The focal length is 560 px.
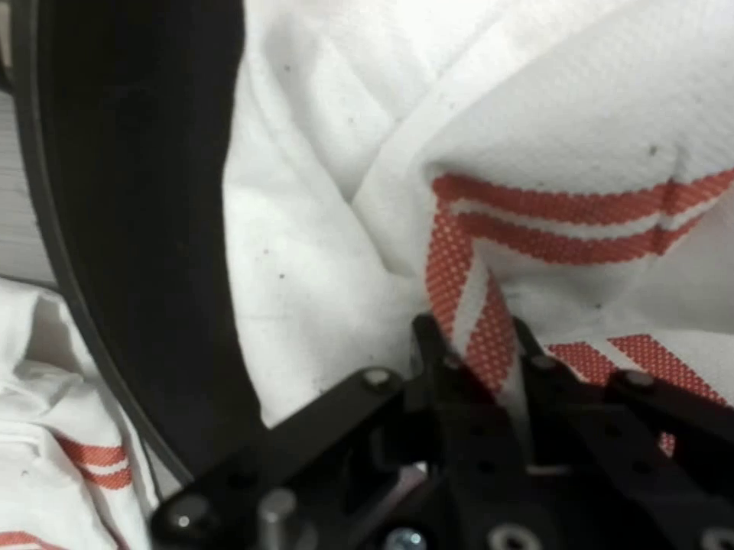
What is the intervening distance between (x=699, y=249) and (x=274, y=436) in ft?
0.426

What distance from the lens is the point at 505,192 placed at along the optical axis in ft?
0.481

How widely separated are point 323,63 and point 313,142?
21 mm

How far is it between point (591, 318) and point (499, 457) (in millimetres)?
97

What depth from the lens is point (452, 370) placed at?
0.126 metres

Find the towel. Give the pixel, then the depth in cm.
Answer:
(560, 115), 13.6 cm

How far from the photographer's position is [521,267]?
15.9 cm

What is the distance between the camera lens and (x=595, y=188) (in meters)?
0.141

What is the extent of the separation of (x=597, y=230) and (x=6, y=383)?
0.220m

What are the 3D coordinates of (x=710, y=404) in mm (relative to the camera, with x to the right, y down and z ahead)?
(70, 27, 116)

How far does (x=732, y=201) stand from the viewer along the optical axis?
152 mm

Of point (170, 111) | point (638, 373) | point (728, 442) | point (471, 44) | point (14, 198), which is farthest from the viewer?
point (14, 198)

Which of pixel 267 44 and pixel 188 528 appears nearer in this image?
pixel 188 528

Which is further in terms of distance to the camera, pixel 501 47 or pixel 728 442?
pixel 501 47

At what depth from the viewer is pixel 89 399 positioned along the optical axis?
242 mm

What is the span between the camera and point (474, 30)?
14.7 centimetres

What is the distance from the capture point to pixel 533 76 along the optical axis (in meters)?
0.139

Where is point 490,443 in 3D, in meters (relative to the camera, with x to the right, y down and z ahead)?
(0.021, 0.028, 0.094)
